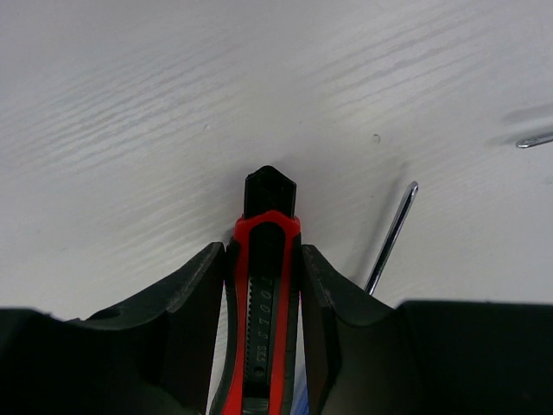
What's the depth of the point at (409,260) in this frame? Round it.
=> ~16 centimetres
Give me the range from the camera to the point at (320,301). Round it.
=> ~8 centimetres
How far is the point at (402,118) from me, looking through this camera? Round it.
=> ~14 centimetres
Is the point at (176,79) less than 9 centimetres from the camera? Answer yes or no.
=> no
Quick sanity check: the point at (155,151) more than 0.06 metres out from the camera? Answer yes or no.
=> yes
